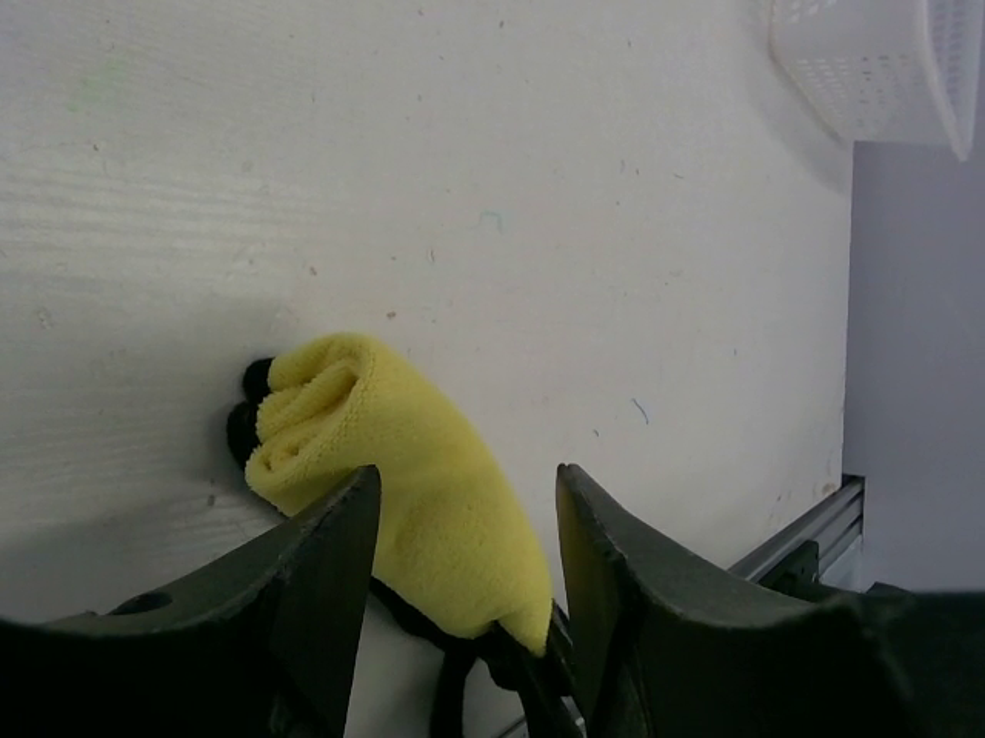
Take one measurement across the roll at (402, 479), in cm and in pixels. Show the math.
Real size ≈ 11.1 cm
Edge pixels: (249, 366), (550, 588)
Size in the image = √((550 - 249)² + (588 - 366)²) = 374 px
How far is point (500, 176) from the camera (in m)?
0.252
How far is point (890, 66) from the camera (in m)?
0.408
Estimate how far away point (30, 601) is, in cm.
14.2
